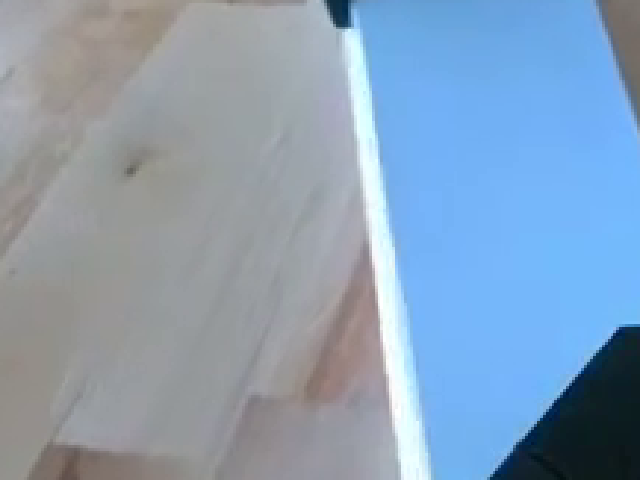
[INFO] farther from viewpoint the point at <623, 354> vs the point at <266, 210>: The point at <266, 210>
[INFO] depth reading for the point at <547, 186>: 16.2cm
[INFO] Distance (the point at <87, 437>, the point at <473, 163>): 13.3cm
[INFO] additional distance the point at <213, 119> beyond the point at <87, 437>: 7.4cm
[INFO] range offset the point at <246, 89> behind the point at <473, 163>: 16.8cm
